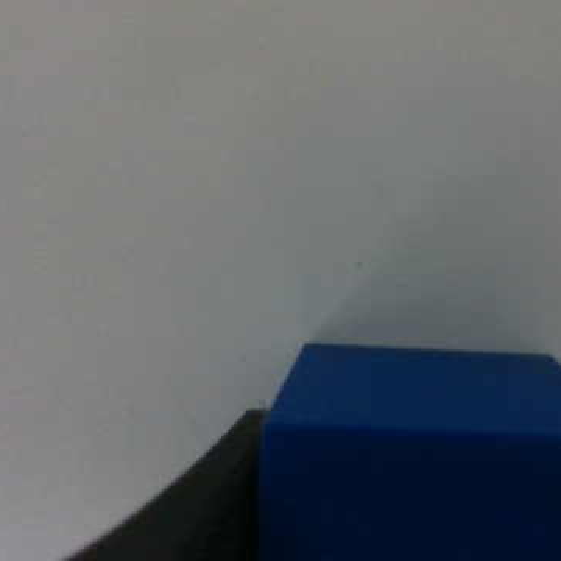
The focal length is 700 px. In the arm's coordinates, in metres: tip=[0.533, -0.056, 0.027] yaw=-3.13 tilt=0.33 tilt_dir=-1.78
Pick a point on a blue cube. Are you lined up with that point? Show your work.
Blue cube: at (446, 454)
Spot straight below the gripper: (429, 474)
Gap right in the picture ≈ -0.001 m
Gap up in the picture ≈ 0.009 m
Picture right, in the arm's axes = (cos(yaw), sin(yaw)) = (cos(-3.13), sin(-3.13)) = (-1.000, -0.012)
Picture up, in the arm's axes = (-sin(yaw), cos(yaw)) = (0.012, -1.000)
Move = gap right × picture right + gap up × picture up = -0.001 × (-1.000, -0.012) + 0.009 × (0.012, -1.000) = (0.001, -0.009) m
New position = tip + move = (0.533, -0.056) + (0.001, -0.009) = (0.534, -0.065) m
Length of the move = √(0.001² + (-0.009)²) = 0.009 m
Lined up (within 0.02 m)? 0.009 < 0.02, so yes
